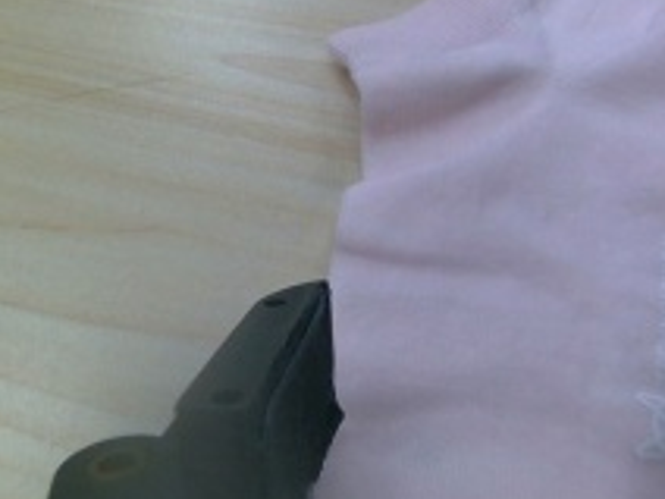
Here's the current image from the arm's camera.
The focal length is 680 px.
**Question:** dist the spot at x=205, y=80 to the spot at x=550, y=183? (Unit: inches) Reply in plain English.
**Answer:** The spot at x=550, y=183 lies at a distance from the spot at x=205, y=80 of about 3.2 inches.

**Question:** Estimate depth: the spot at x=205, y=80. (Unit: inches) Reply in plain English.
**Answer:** The estimated depth of the spot at x=205, y=80 from the camera is 6.4 inches.

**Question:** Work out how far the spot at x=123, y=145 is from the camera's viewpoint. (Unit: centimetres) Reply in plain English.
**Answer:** Along the camera's viewing axis, the spot at x=123, y=145 is 15.6 centimetres out.

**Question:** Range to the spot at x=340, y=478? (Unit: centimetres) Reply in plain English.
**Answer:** Looking through the camera, the spot at x=340, y=478 is about 11.1 centimetres away.

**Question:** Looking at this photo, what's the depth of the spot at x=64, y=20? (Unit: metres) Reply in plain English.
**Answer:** The depth of the spot at x=64, y=20 is 0.180 metres.

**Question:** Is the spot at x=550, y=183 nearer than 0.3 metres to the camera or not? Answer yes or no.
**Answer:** Yes.

